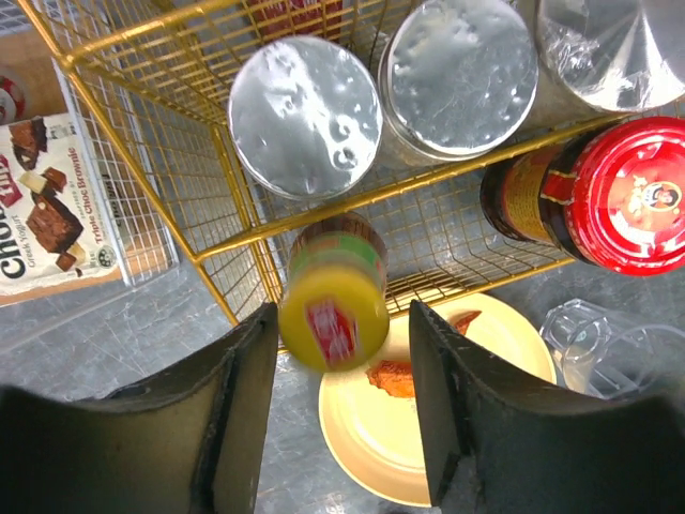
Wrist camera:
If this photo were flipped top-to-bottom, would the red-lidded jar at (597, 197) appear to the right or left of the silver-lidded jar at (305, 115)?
Right.
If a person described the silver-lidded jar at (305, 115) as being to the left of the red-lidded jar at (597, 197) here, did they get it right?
Yes.
